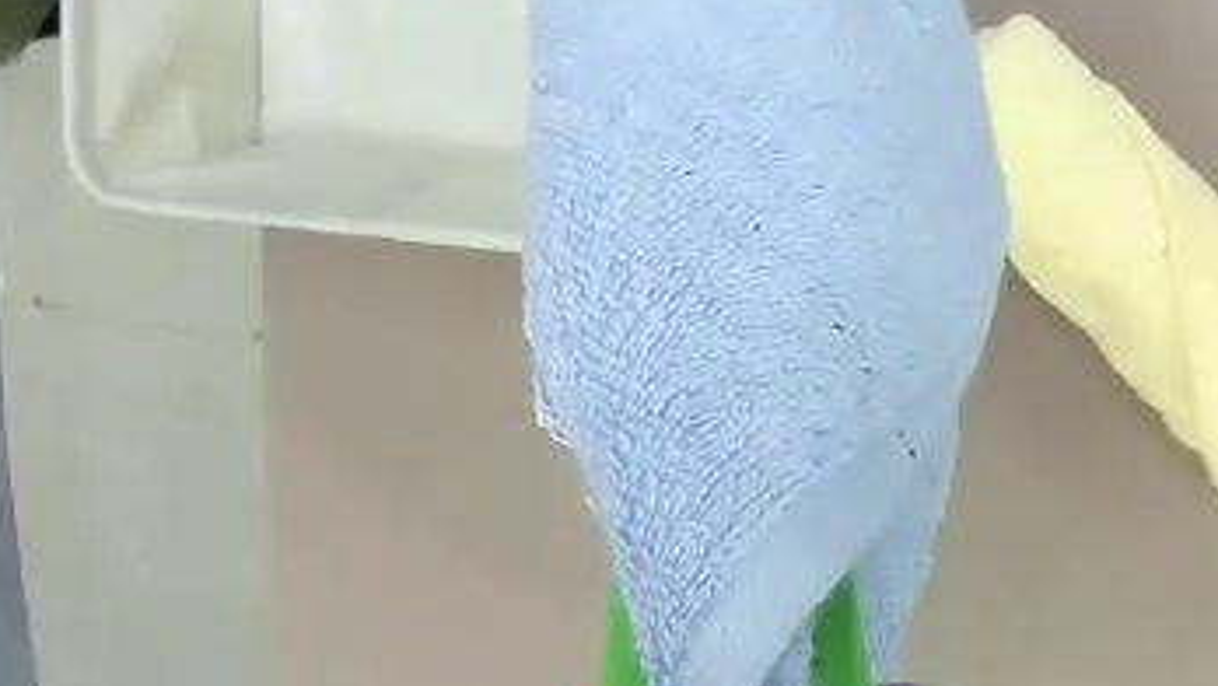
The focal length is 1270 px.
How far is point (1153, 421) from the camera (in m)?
0.535
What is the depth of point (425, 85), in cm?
60.3
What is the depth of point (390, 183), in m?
0.528
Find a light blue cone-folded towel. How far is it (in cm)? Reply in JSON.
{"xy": [736, 246], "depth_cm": 13.6}
